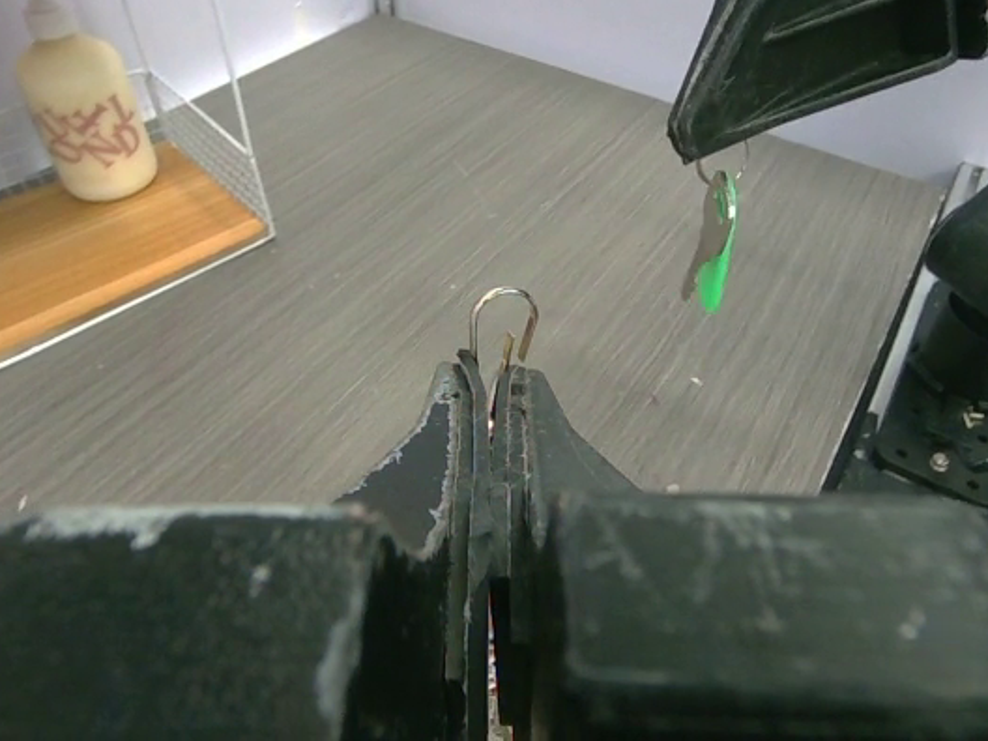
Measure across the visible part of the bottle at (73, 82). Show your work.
True size ~ 7.2 cm
Opposite edges: (27, 100), (122, 64)
Size in pixels = sqrt((122 - 27)**2 + (100 - 64)**2) = 102 px
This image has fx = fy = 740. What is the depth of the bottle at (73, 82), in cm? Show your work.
Depth = focal length * true size / size in pixels = 740 * 7.2 / 102 = 52.2 cm
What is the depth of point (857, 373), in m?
0.504
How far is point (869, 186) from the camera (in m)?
0.678
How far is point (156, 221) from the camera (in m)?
0.593
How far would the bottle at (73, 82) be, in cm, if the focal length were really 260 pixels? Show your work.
Depth = focal length * true size / size in pixels = 260 * 7.2 / 102 = 18.4 cm
